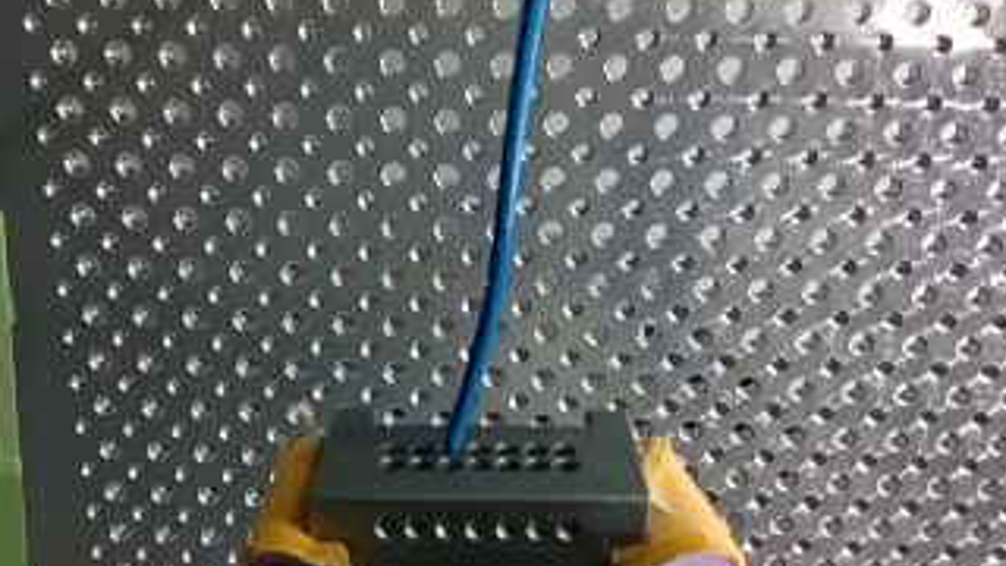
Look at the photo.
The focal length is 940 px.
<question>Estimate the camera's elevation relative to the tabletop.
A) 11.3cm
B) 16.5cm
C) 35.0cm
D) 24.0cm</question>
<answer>C)</answer>
